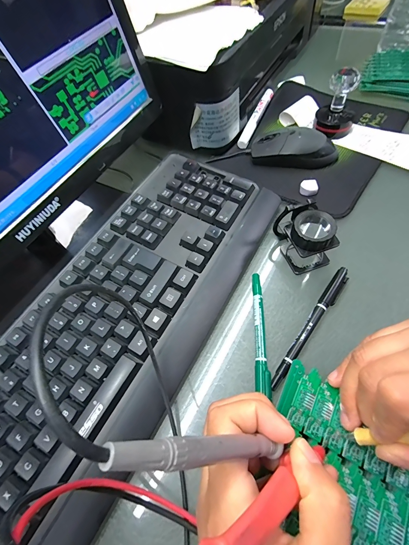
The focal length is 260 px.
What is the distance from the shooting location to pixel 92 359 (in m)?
0.226

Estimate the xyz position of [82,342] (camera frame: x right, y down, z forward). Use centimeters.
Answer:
(-10.7, 6.1, 23.2)

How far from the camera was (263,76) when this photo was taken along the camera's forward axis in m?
0.458

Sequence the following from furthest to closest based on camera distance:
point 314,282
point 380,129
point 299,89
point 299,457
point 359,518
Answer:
point 299,89 → point 380,129 → point 314,282 → point 359,518 → point 299,457

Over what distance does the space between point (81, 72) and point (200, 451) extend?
0.333m

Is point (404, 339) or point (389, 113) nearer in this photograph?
point (404, 339)

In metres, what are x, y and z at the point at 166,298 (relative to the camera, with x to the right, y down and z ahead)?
(-0.035, 0.025, 0.250)

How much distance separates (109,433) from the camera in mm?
203

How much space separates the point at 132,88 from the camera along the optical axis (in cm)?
30.9

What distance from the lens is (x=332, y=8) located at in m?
0.660

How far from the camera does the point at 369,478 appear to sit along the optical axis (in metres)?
0.167

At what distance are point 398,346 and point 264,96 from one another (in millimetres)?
440

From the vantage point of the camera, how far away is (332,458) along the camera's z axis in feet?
0.570

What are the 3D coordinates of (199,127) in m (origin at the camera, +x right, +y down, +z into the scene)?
(-0.007, -0.201, 0.364)

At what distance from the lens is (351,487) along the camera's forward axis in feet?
0.540

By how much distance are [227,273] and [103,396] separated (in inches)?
6.14

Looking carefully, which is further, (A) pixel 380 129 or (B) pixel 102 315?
(A) pixel 380 129

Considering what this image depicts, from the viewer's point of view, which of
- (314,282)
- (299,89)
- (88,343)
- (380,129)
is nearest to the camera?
(88,343)

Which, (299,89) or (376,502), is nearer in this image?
(376,502)

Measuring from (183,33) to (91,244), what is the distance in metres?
0.291

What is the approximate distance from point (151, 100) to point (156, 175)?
3.77 inches

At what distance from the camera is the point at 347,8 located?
23.72 inches

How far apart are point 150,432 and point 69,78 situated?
33.0 cm
